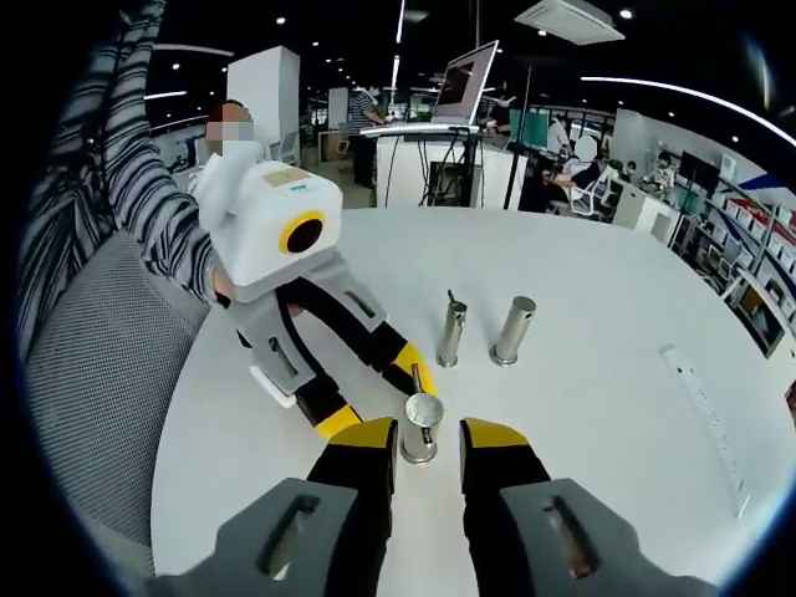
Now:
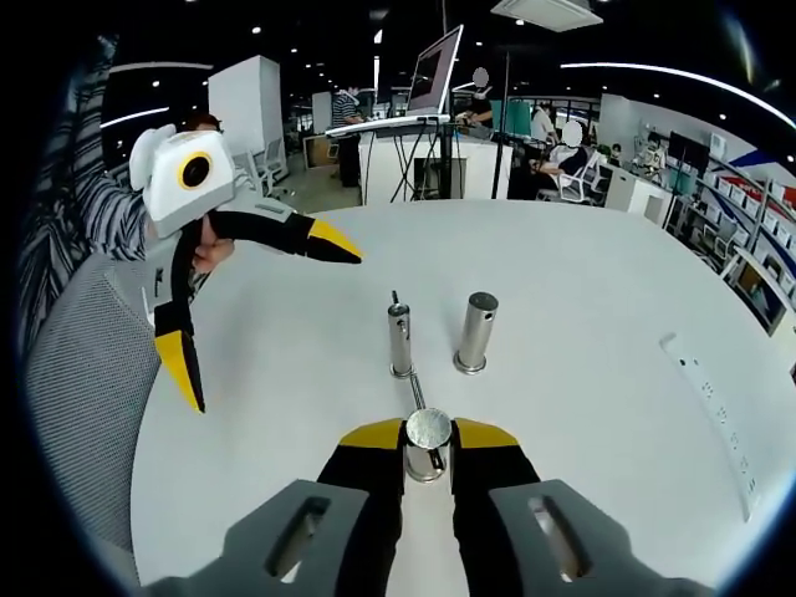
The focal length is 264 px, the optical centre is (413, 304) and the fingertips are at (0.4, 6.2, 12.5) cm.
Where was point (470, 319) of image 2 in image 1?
[511, 318]
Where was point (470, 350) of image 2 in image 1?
[508, 344]
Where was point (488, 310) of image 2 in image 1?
[528, 311]
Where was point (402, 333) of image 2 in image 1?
[458, 327]
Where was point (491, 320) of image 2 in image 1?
[530, 319]
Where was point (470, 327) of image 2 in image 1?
[510, 325]
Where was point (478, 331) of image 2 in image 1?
[517, 328]
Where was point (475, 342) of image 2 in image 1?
[513, 338]
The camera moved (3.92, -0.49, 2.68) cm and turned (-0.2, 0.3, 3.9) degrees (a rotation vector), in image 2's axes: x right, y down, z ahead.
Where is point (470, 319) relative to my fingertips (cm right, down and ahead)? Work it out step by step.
Same point in image 1: (511, 318)
Lens distortion: too large to triangulate
Estimated depth ≈ 17.3 cm
Right of the camera = (x − centre x) × depth / focal length = (470 − 413) × 17.3 / 264 = 3.7 cm
Down from the camera = (y − centre y) × depth / focal length = (319 − 304) × 17.3 / 264 = 1.0 cm
From the fingertips = (right, down, depth) − fingertips = (3.7, 1.0, 17.3) − (0.4, 6.2, 12.5) = (3.3, -5.2, 4.8) cm
Between the fingers? no
